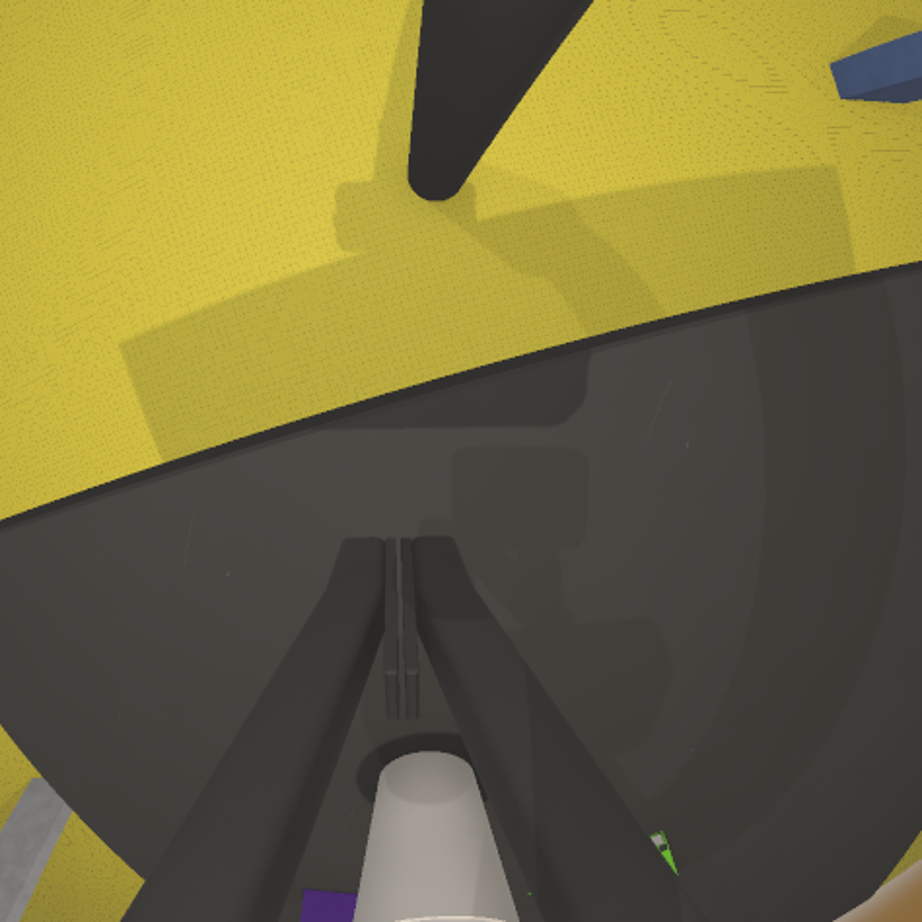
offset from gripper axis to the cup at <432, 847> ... 14mm right, 188mm down
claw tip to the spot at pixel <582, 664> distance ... 197mm
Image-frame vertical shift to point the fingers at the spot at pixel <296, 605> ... down
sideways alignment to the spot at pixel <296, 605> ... 48mm left
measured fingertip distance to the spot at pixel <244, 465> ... 132mm
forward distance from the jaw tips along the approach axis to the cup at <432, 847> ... 22mm
